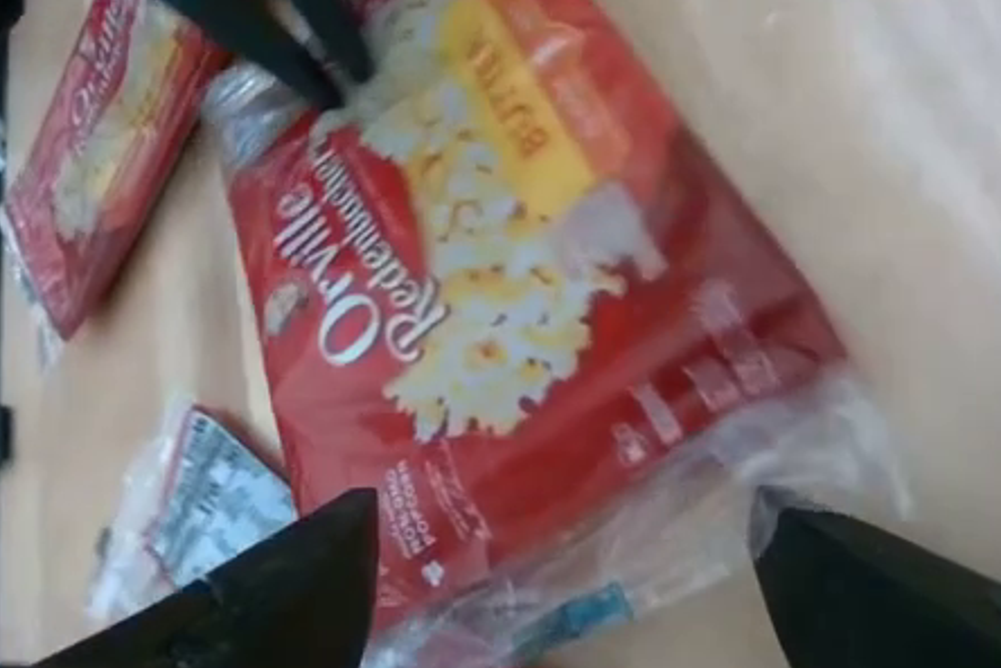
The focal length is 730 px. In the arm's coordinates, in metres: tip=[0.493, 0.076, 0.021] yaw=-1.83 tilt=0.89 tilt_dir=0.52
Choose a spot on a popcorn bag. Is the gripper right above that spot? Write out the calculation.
Popcorn bag: pixel (546, 330)
Going straight down, the gripper lands at: (607, 517)
Error right in the image ≈ -0.008 m
Error up in the image ≈ 0.032 m
Image right, in the arm's axes = (cos(yaw), sin(yaw)) = (cos(-1.83), sin(-1.83)) = (-0.256, -0.967)
Image up, in the arm's axes = (-sin(yaw), cos(yaw)) = (0.967, -0.256)
Move = error right × image right + error up × image up = -0.008 × (-0.256, -0.967) + 0.032 × (0.967, -0.256) = (0.033, 0.000) m
New position = tip + move = (0.493, 0.076) + (0.033, 0.000) = (0.526, 0.076) m
Length of the move = √(0.033² + 0.000²) = 0.033 m
Lined up (within 0.02 m)? 0.033 ≥ 0.02, so no
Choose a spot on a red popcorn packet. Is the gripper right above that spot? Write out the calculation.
Red popcorn packet: pixel (145, 62)
Going straight down, the gripper lands at: (607, 517)
Error right in the image ≈ -0.169 m
Error up in the image ≈ 0.159 m
Image right, in the arm's axes = (cos(yaw), sin(yaw)) = (cos(-1.83), sin(-1.83)) = (-0.256, -0.967)
Image up, in the arm's axes = (-sin(yaw), cos(yaw)) = (0.967, -0.256)
Move = error right × image right + error up × image up = -0.169 × (-0.256, -0.967) + 0.159 × (0.967, -0.256) = (0.197, 0.123) m
New position = tip + move = (0.493, 0.076) + (0.197, 0.123) = (0.690, 0.199) m
Length of the move = √(0.197² + 0.123²) = 0.232 m
Lined up (within 0.02 m)? 0.232 ≥ 0.02, so no
